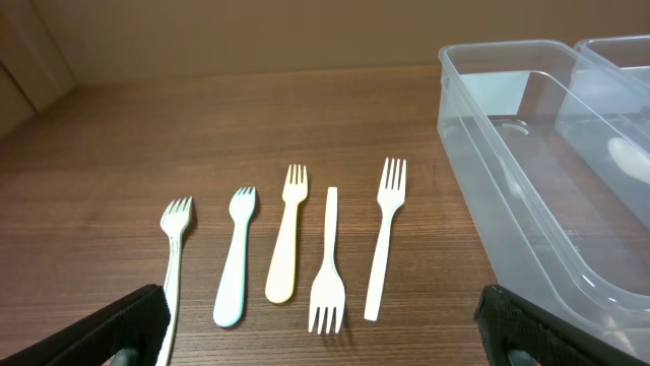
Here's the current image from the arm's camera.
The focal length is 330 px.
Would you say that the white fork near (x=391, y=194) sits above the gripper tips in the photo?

Yes

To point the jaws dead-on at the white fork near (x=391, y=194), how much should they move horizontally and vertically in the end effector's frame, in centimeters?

6.8 centimeters to the right; 8.6 centimeters down

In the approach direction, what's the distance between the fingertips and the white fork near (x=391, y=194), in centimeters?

Roughly 22.6 centimeters

